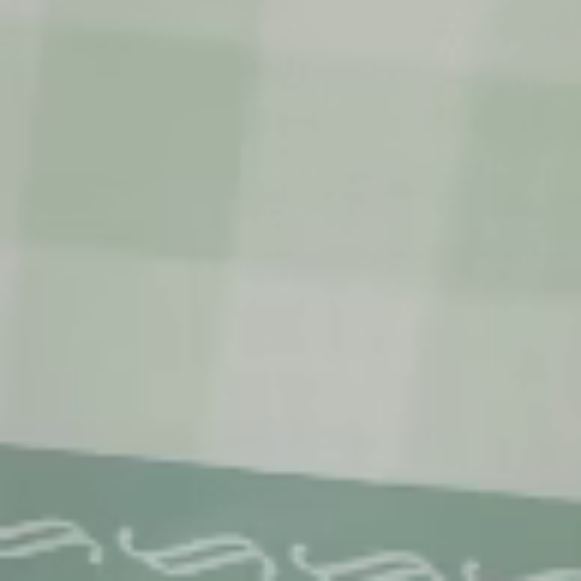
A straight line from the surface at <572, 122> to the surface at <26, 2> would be eleven centimetres long.
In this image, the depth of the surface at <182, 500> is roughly twenty-nine centimetres.
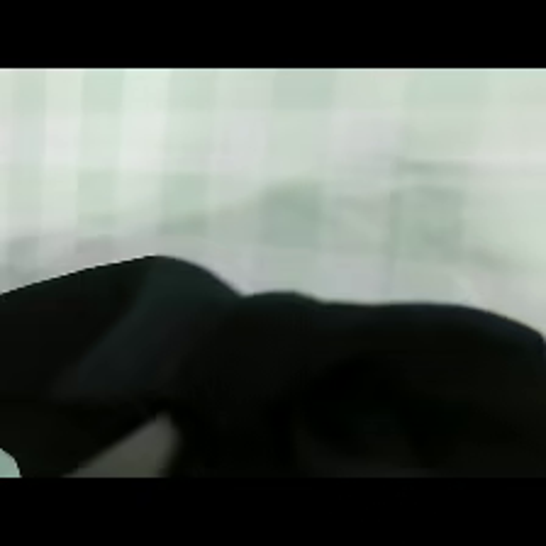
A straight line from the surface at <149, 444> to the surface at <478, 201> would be twenty-one centimetres long.
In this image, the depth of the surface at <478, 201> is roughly twenty-eight centimetres.
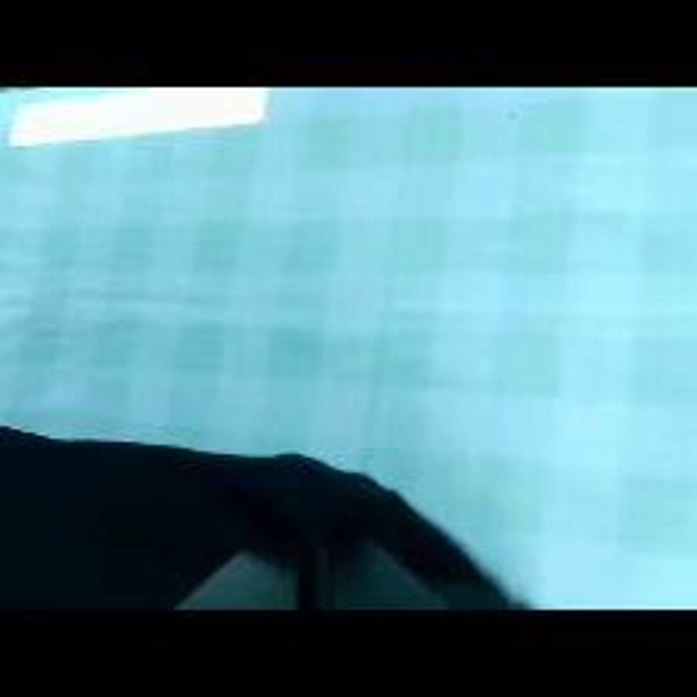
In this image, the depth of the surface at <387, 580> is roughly fourteen centimetres.
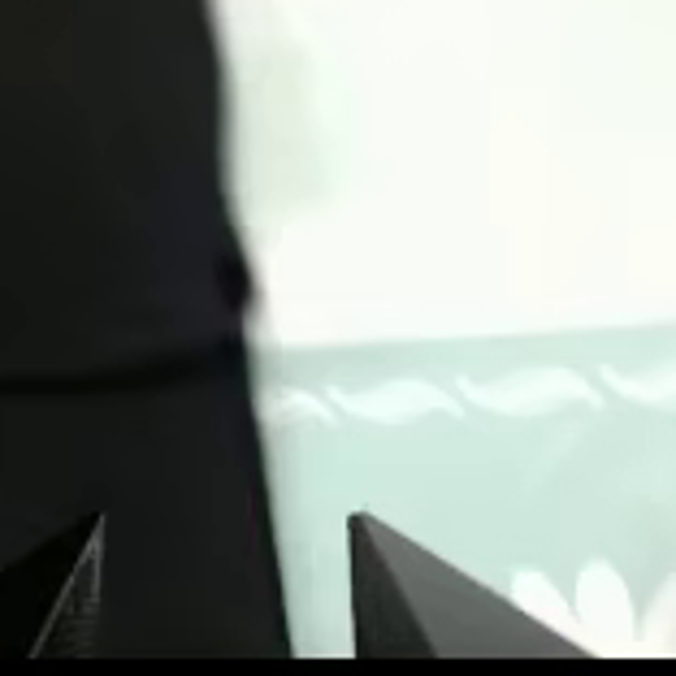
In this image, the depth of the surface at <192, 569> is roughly thirty-three centimetres.
